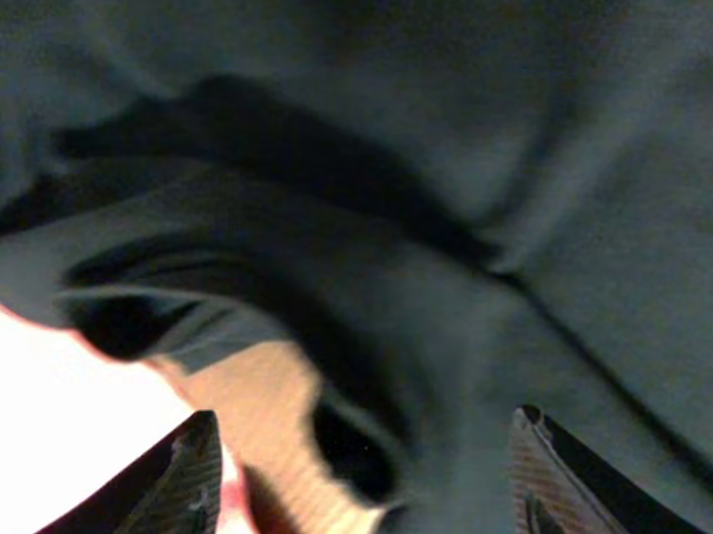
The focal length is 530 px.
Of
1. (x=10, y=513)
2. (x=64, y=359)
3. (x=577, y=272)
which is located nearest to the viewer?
(x=577, y=272)

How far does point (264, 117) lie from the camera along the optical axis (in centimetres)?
17.2

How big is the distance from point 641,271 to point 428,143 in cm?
6.9

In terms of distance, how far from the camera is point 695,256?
137 millimetres

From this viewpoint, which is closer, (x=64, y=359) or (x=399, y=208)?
(x=399, y=208)

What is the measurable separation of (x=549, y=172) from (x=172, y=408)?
19.1cm

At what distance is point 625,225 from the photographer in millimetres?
143

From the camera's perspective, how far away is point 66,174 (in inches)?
8.09

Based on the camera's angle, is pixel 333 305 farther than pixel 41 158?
No

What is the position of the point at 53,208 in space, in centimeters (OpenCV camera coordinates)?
(-11.3, -2.2, 19.9)

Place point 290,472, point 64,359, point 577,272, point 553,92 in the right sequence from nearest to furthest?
point 553,92 → point 577,272 → point 290,472 → point 64,359

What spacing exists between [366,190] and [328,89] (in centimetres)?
3.3

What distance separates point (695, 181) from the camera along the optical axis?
0.13 meters

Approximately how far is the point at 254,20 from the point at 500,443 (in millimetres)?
160

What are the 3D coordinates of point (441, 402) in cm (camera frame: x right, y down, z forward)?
(3.0, 4.7, 18.6)

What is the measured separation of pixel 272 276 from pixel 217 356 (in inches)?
2.32

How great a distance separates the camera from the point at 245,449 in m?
0.24

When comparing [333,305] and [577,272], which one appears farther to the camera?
[333,305]

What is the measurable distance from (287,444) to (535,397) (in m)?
0.11

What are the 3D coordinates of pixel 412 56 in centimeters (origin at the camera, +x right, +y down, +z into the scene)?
(1.5, -5.8, 14.4)

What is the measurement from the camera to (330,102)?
16.1 centimetres

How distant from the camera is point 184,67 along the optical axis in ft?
0.57

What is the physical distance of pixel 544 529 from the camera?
82 millimetres
